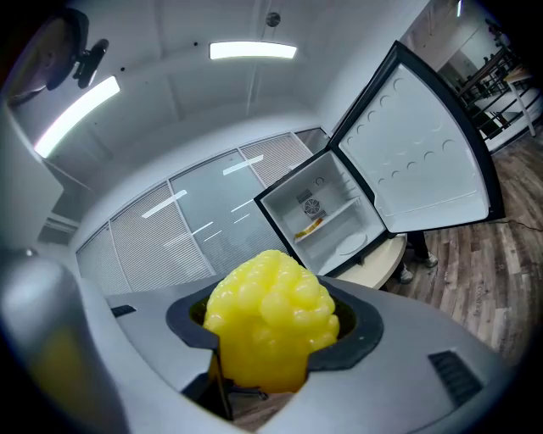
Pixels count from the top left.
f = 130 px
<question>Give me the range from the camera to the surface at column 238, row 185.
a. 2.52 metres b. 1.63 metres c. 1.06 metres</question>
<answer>b</answer>
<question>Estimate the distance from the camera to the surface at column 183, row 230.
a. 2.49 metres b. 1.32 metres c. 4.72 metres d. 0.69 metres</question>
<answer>b</answer>
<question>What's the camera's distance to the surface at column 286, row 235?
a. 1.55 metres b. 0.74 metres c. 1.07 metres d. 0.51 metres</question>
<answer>d</answer>
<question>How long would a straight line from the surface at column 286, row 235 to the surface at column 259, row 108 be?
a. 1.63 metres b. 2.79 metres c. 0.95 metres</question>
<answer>b</answer>
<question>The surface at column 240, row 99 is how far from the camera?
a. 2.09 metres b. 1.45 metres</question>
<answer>a</answer>
